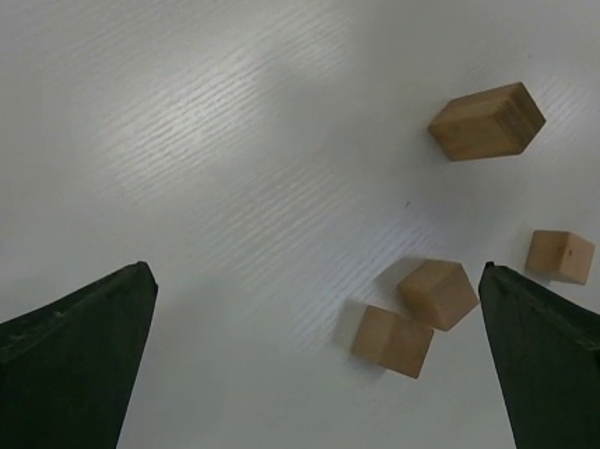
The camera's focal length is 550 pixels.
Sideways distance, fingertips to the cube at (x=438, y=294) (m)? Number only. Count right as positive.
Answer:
0.064
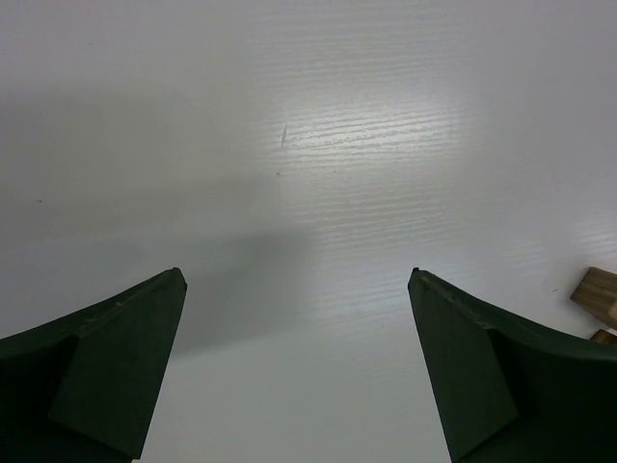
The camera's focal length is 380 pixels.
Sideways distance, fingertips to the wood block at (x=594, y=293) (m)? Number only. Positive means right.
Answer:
0.211
